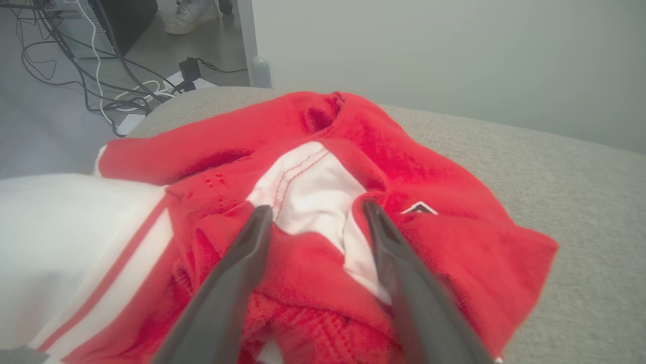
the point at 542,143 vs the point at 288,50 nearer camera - The point at 542,143
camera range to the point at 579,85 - 417 mm
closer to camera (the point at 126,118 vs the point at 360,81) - The point at 360,81
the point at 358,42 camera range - 443 mm
